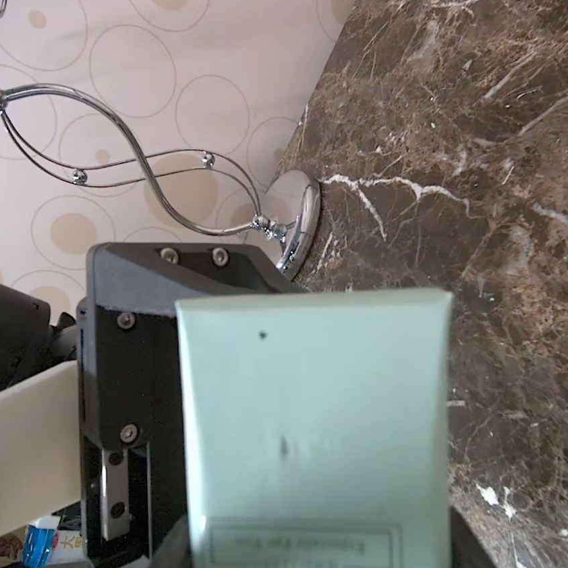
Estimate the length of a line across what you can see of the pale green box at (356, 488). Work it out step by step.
Actual size ~ 4.5 cm
Edges: (188, 490), (447, 488)
Apparent size = sqrt((447 - 188)**2 + (490 - 488)**2) = 259 px
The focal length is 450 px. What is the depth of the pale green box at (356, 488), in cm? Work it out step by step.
Depth = focal length * actual size / apparent size = 450 * 4.5 / 259 = 7.8 cm
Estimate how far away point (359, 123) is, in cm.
48.5
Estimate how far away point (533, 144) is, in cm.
29.1
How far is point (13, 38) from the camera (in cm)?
52.9
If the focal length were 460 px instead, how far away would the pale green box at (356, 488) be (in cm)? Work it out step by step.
Depth = focal length * actual size / apparent size = 460 * 4.5 / 259 = 8.0 cm
